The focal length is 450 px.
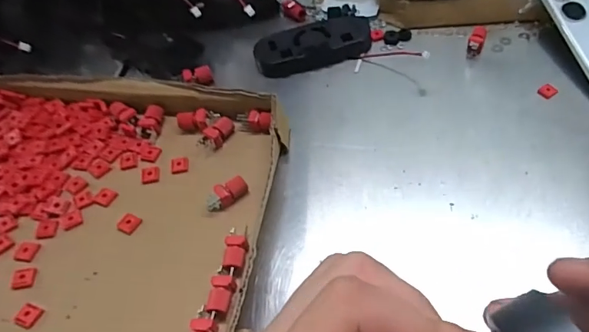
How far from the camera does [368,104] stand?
40.1 centimetres

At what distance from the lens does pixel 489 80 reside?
0.396m

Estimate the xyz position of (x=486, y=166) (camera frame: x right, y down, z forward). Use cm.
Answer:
(15.4, 0.0, 33.6)

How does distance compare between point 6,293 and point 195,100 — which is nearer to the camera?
point 6,293

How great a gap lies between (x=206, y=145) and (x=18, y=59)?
0.757 feet

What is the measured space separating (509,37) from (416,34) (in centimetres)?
9.4

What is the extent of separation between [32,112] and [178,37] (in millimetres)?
144

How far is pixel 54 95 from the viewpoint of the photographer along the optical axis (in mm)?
444

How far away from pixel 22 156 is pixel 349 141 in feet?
0.876

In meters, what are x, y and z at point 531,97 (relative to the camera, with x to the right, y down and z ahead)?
(0.213, -0.062, 0.372)

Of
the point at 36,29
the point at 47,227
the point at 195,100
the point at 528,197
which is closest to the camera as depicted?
the point at 528,197

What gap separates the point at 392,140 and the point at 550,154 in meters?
0.130

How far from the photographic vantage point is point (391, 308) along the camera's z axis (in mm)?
115

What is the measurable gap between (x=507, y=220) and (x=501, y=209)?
0.035 feet

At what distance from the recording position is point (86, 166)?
39.7cm

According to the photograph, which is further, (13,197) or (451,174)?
(13,197)

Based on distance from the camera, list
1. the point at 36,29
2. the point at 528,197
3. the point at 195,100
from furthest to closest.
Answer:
1. the point at 36,29
2. the point at 195,100
3. the point at 528,197

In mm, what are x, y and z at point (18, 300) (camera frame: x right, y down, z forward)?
(-178, 90, 329)

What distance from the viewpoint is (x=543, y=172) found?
32.3cm

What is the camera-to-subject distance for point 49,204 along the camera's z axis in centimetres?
37.7

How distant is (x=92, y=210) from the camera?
370 millimetres

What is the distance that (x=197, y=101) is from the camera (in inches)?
15.96
